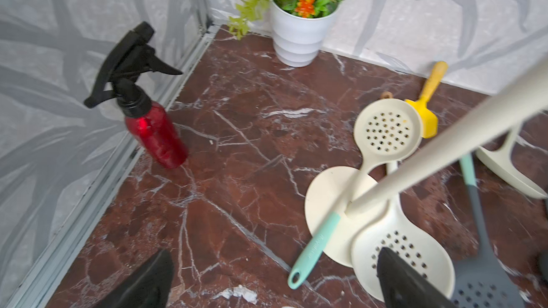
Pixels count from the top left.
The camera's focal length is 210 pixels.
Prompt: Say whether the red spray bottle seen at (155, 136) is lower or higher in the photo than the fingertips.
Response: In the photo, the red spray bottle seen at (155, 136) appears higher than the fingertips.

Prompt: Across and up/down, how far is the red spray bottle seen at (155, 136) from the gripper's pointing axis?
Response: The alignment correction needed for the red spray bottle seen at (155, 136) in the tool frame is 15.1 cm to the left and 2.7 cm down.

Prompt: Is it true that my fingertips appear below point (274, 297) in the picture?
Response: No.

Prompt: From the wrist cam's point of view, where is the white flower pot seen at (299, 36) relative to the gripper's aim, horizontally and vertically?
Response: That's 4.2 cm to the right and 7.5 cm up.

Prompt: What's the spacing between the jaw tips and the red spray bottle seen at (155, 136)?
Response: 23.5 cm, roughly.

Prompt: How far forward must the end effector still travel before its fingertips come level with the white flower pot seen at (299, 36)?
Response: 35.7 cm or so.

